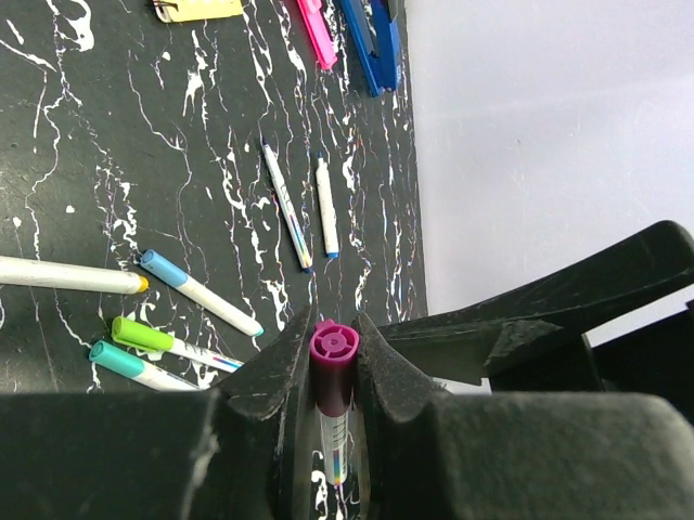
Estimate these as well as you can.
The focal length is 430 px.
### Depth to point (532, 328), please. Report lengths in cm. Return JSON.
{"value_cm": 15.6}

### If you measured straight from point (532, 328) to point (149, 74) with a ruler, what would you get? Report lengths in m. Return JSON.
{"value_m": 0.269}

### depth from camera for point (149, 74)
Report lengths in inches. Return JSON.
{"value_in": 10.7}

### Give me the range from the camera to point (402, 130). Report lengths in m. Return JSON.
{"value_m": 0.647}

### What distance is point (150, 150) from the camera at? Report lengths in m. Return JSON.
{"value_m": 0.273}

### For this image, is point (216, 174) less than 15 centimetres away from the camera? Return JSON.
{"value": false}

